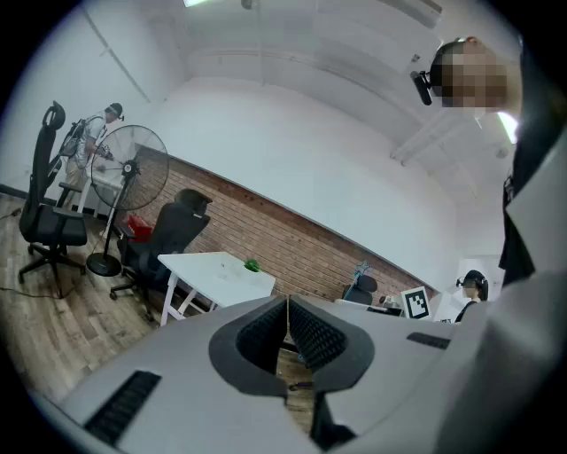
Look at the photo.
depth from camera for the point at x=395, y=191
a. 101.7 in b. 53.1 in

b. 53.1 in

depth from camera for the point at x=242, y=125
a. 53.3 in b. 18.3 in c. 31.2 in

a. 53.3 in

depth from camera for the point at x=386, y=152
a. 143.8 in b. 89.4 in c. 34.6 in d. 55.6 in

d. 55.6 in

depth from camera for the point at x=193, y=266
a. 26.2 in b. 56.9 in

a. 26.2 in

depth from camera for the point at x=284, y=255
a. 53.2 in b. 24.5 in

a. 53.2 in

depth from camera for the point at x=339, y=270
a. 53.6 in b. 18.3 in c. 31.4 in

a. 53.6 in

